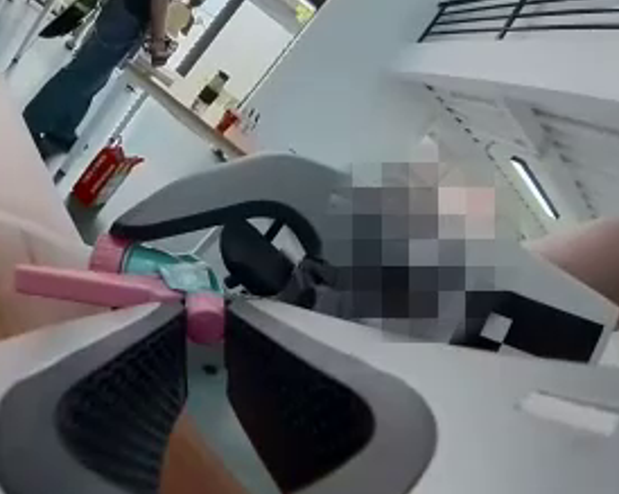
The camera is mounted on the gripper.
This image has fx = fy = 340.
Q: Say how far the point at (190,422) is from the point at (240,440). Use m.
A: Taking depth into account, the point at (190,422) and the point at (240,440) are 1.15m apart.
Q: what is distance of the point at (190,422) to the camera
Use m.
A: Along the camera's viewing axis, the point at (190,422) is 0.38m out.
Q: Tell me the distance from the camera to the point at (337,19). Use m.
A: The depth of the point at (337,19) is 3.67m.
